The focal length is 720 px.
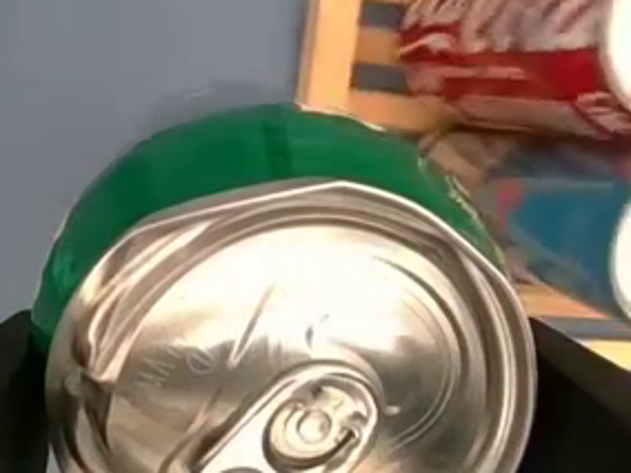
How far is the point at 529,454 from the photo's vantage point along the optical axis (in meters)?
0.090

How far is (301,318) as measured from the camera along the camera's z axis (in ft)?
0.253

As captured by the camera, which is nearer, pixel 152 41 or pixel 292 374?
pixel 292 374

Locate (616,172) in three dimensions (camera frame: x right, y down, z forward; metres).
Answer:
(0.084, -0.019, 0.222)

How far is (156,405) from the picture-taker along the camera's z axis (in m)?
0.077

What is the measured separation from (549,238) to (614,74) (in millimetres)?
54

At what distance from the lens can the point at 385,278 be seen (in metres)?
0.078

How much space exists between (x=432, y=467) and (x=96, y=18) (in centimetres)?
24.1

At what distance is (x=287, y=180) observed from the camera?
7.4 cm

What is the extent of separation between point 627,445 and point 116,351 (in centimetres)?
5.1

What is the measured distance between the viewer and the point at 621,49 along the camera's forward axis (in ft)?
0.703

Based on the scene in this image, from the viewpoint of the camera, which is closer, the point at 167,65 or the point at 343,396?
the point at 343,396

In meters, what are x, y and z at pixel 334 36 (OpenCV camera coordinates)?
(0.006, -0.081, 0.293)

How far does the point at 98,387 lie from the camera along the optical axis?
7.7 centimetres

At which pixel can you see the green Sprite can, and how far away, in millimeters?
[278,354], 78 millimeters

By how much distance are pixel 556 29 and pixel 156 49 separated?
14.8cm

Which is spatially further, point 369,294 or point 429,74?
point 429,74

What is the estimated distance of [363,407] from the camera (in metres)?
0.080
